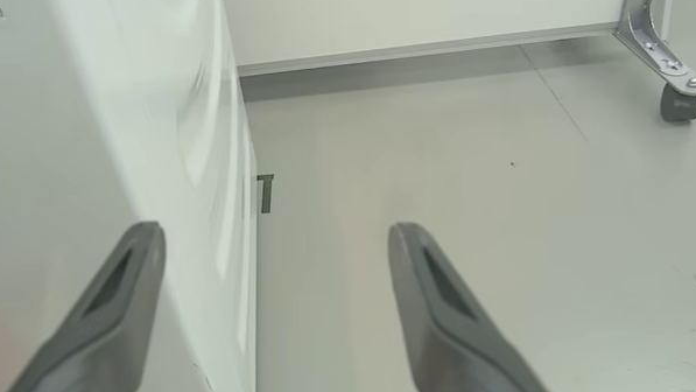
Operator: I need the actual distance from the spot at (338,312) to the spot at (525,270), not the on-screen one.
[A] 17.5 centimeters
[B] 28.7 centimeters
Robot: A
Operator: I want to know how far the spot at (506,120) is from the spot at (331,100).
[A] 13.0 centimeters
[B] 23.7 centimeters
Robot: B
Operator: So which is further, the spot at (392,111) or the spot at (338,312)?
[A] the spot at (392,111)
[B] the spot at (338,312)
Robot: A
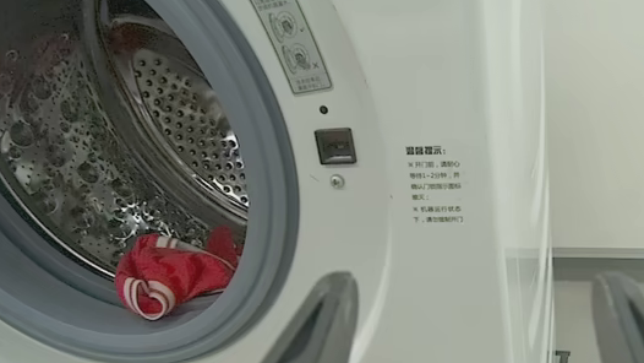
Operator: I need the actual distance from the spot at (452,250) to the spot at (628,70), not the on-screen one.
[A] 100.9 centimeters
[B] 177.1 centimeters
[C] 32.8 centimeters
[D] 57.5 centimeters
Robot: D
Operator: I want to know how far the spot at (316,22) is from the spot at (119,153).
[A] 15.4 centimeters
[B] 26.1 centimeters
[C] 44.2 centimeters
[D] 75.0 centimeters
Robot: C
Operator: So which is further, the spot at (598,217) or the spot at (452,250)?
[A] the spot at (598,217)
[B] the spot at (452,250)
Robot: A
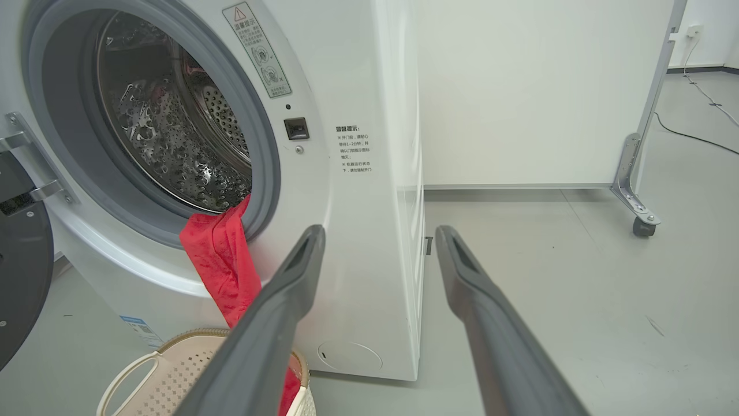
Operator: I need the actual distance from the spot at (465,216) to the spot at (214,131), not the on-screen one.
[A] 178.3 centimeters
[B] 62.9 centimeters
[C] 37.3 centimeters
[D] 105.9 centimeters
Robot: B
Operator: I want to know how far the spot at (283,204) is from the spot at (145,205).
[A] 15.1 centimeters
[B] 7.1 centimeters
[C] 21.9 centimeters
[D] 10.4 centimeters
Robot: C
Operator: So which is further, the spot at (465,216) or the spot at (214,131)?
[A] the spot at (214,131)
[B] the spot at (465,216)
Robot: B
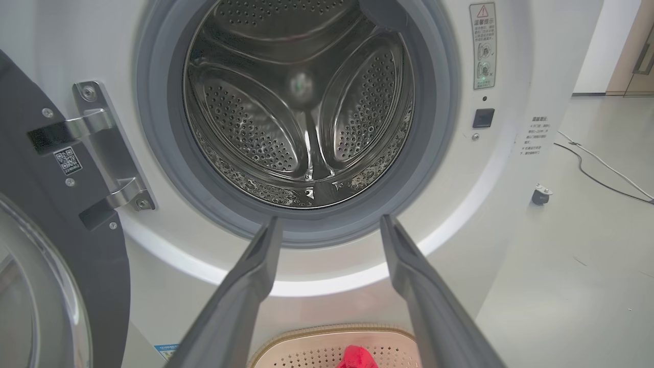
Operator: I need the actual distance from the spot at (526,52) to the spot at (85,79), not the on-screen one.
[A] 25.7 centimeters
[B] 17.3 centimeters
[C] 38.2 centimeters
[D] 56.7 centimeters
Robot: C
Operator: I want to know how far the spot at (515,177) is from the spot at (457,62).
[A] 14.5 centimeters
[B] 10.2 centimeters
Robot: A
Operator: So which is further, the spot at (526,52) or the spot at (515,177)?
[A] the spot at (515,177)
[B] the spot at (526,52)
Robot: A
